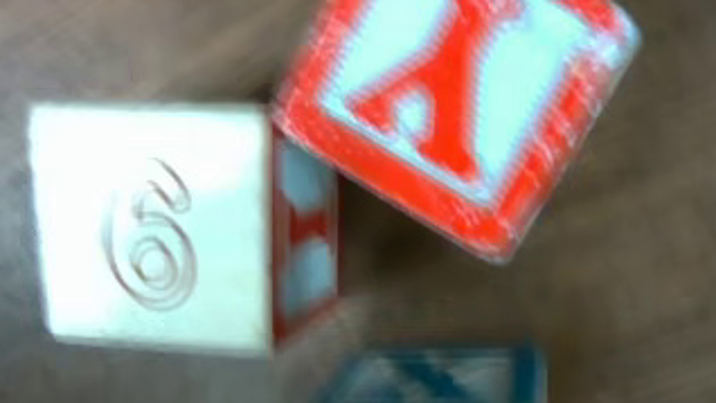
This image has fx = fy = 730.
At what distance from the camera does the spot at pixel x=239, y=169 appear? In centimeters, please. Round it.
9 cm
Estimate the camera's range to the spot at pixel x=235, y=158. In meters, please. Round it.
0.09 m
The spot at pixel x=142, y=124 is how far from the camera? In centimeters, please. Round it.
9 cm
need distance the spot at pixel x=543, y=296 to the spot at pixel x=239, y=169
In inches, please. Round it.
2 in
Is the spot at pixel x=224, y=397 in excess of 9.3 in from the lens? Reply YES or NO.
NO
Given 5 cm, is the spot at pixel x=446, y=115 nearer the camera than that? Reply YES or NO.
NO
